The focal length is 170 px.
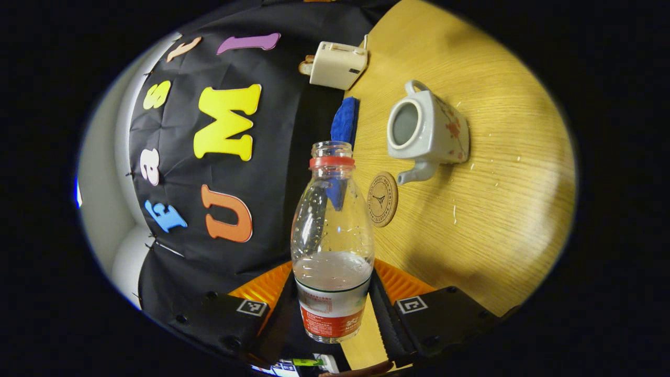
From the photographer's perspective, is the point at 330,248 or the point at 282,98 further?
the point at 282,98

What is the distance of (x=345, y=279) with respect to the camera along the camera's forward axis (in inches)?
3.57

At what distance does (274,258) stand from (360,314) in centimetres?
68.4

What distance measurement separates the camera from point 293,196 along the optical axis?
61.0 cm

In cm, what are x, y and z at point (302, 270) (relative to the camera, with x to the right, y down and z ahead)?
(-2.1, 5.9, 9.5)

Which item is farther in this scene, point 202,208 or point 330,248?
point 202,208

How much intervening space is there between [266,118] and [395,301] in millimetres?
647

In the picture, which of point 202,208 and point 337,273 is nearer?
point 337,273

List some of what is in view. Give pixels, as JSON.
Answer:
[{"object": "coaster", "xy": [382, 199]}, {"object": "water bottle", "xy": [332, 246]}, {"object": "counter", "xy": [487, 209]}]

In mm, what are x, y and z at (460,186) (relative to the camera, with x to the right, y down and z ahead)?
(103, -4, 107)

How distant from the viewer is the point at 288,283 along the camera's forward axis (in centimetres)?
9.8

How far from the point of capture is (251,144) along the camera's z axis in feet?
1.771

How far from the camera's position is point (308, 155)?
581mm

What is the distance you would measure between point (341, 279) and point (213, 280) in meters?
0.890

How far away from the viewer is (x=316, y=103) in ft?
1.754

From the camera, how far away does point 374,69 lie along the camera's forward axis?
0.302 m

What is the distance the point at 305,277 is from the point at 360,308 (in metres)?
0.057

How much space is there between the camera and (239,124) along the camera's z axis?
0.506 metres
